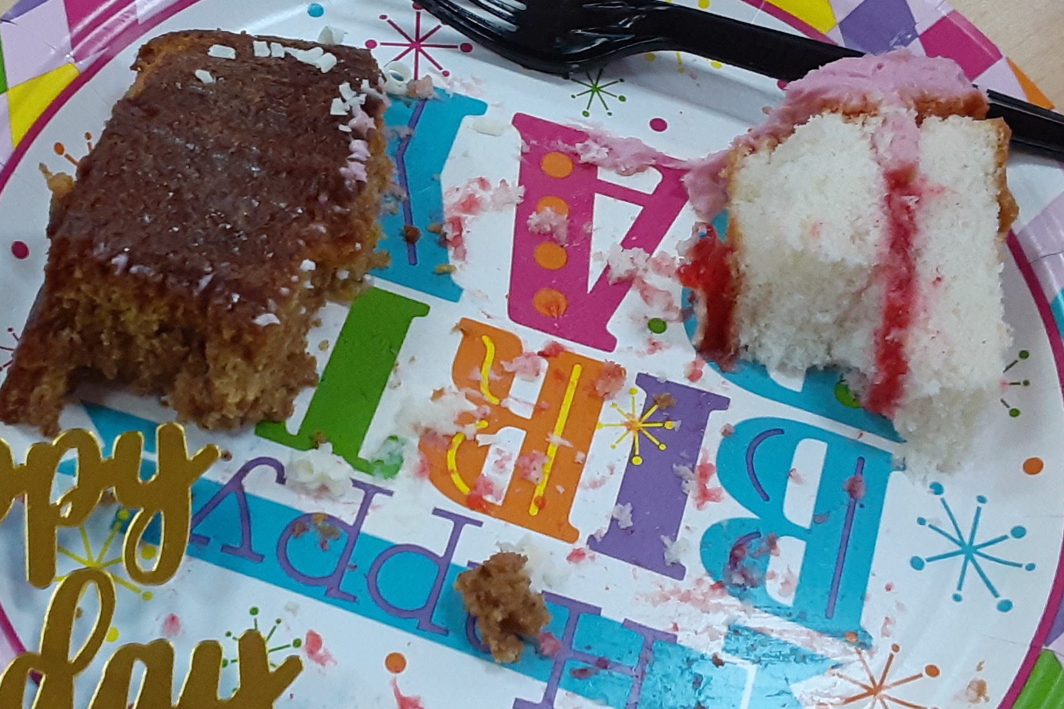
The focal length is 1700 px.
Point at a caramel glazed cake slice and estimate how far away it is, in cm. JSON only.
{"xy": [210, 230], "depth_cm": 28.1}
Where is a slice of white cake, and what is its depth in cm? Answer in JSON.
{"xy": [865, 245], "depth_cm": 28.7}
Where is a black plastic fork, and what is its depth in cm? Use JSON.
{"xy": [631, 23], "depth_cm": 31.8}
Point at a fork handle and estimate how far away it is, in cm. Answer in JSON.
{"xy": [1001, 106], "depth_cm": 30.2}
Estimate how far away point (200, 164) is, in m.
0.29
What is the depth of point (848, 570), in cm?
27.5
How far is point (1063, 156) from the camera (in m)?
0.30
